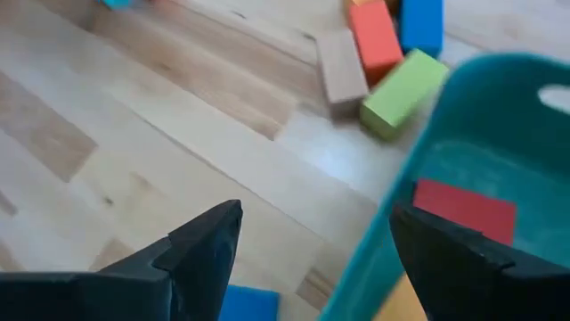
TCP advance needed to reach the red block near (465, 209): 6.6 centimeters
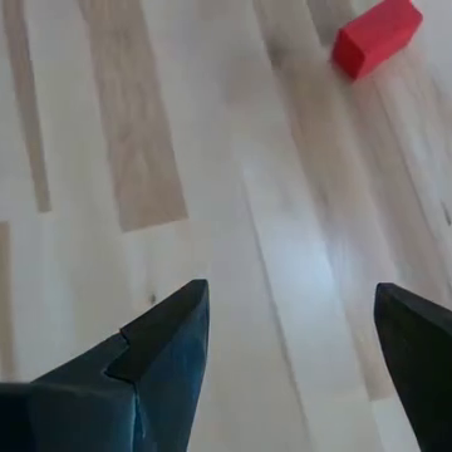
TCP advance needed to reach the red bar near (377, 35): 22.8 centimeters
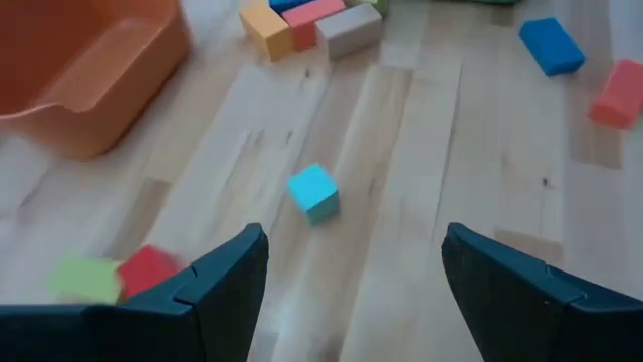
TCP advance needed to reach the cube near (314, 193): 12.7 centimeters
